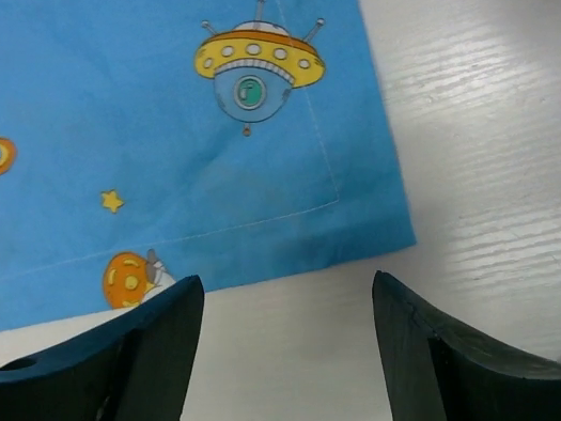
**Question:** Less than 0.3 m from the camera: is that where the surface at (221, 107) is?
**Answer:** Yes

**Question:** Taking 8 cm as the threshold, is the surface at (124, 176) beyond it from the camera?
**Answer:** Yes

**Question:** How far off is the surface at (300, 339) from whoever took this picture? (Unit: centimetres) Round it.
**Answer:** Close to 20 cm.

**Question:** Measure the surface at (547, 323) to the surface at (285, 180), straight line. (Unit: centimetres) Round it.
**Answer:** Roughly 13 cm in a straight line.

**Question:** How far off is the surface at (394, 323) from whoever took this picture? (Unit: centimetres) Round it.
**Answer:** It's roughly 11 cm from the lens.

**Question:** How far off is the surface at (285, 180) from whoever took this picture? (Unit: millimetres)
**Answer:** It's roughly 188 mm from the lens.

